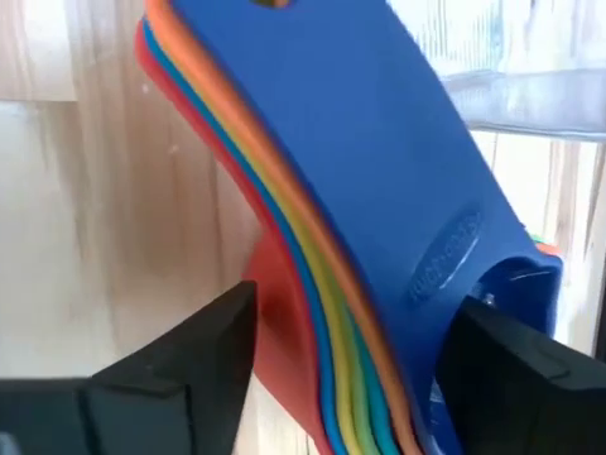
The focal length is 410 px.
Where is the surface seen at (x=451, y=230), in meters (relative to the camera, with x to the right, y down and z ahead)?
(0.027, 0.001, 0.076)

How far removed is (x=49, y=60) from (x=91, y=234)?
4.0cm

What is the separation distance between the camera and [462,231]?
77mm

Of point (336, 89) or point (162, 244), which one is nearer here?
point (336, 89)

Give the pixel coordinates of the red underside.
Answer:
(264,281)

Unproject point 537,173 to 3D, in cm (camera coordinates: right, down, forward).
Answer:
(11.0, -2.5, 19.3)

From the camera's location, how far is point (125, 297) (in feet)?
0.34

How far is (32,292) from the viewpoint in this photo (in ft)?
0.31

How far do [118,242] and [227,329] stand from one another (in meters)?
0.04

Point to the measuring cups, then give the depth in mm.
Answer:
(370, 190), 70 mm

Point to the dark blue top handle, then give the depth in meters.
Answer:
(445,285), 0.076 meters

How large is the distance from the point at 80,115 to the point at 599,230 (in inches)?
10.50

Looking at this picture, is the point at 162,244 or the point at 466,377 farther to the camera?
the point at 162,244

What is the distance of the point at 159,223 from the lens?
0.348 ft

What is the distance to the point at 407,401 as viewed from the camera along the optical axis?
7.8cm

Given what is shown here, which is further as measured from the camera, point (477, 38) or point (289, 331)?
point (477, 38)

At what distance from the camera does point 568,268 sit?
0.23 m

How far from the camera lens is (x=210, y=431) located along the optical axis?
71 mm

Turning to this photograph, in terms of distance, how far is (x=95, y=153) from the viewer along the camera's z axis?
95mm

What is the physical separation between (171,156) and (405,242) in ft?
0.21
